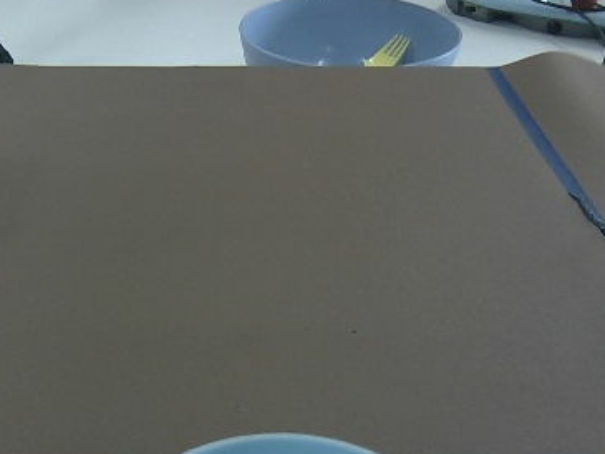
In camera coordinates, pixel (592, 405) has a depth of 12.8 in.
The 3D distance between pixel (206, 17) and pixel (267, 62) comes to 15.8 in.
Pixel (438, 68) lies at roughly 24.6 in from the camera.
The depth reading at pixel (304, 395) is 12.6 in.
